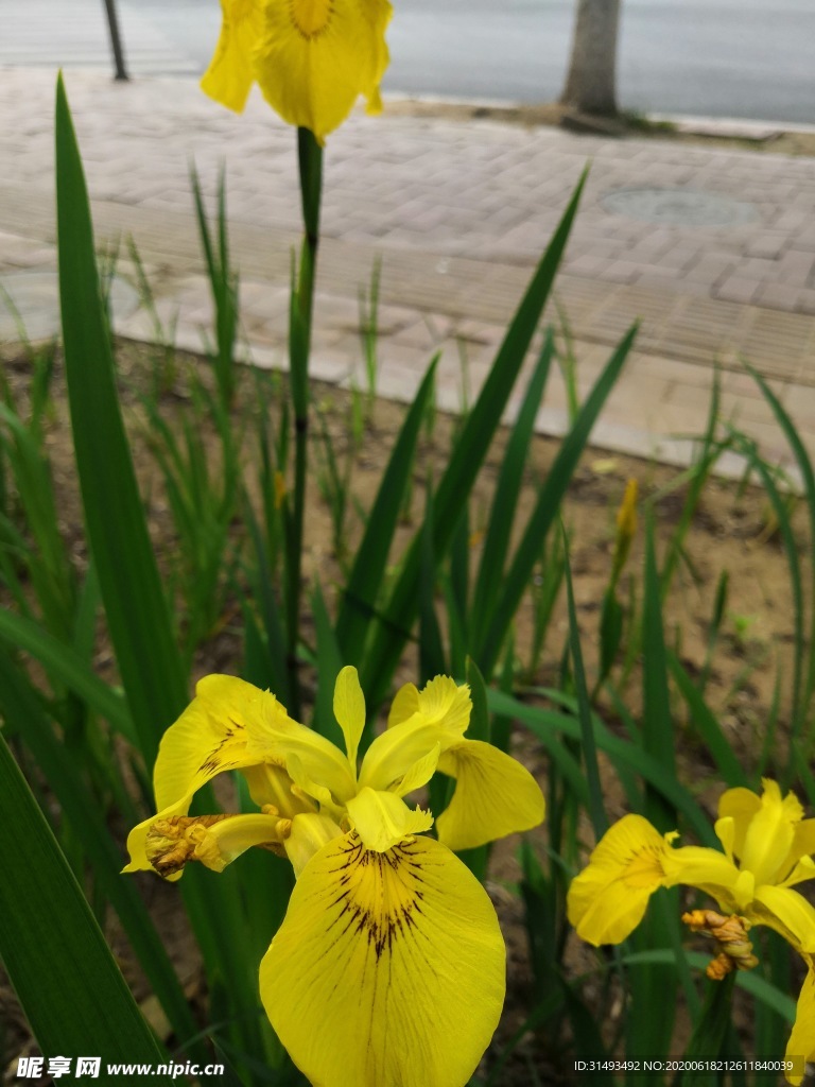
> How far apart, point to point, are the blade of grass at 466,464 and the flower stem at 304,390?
That's roughly 4.7 inches.
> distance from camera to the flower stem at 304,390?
The depth is 26.9 inches.
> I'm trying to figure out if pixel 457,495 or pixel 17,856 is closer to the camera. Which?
Pretty sure it's pixel 17,856.
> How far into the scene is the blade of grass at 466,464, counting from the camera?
The camera is 29.5 inches from the blade of grass at 466,464.
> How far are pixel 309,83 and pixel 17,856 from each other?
Around 15.2 inches.
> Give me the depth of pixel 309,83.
Its depth is about 24.2 inches.
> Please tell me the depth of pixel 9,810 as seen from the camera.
Somewhere near 17.5 inches.
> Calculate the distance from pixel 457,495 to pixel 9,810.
Approximately 14.7 inches.
